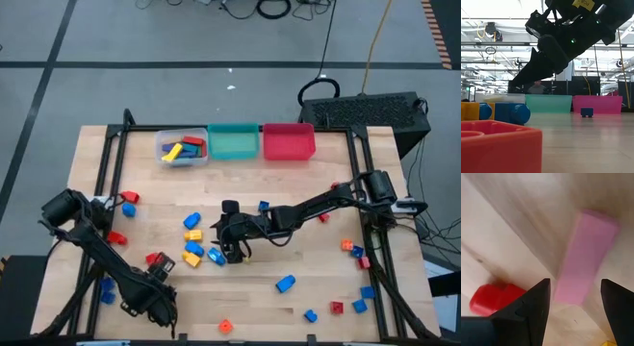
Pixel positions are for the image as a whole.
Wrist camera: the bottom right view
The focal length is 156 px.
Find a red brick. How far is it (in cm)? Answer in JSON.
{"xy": [495, 299], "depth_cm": 12.9}
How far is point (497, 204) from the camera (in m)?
0.10
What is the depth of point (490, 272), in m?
0.14
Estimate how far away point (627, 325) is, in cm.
7.2
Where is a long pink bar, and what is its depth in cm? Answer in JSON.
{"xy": [585, 257], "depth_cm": 11.2}
